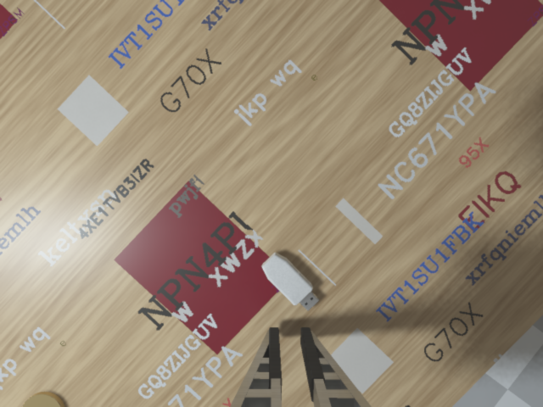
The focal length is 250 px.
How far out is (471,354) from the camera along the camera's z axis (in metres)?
0.13

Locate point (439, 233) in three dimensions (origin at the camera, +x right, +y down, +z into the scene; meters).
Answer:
(0.085, 0.015, 0.125)

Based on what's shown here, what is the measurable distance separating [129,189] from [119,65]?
0.06 metres

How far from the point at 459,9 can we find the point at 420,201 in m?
0.10

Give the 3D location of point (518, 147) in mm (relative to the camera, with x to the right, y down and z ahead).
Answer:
(123, -28, 124)

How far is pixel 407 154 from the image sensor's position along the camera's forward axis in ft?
0.41

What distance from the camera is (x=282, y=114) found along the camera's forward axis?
0.401 feet

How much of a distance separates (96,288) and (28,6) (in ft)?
0.46

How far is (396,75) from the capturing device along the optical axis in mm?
122

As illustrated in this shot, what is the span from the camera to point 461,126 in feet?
0.40

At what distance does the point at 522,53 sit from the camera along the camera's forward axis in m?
0.12

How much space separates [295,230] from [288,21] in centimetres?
10.2

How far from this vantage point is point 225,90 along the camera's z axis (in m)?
0.12

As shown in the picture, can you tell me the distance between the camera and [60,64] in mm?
120

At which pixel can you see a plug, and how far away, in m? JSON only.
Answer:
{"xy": [289, 281], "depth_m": 0.118}
